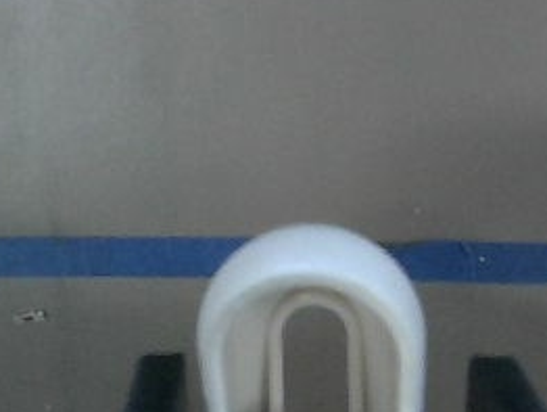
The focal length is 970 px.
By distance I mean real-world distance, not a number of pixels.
direct distance the spot at (x=330, y=122)–the spot at (x=228, y=9)	1.3 inches
the spot at (x=172, y=339) ↔ the spot at (x=111, y=70) distance	2.5 inches
camera-to-spot at (x=172, y=339) distance	8.9 inches
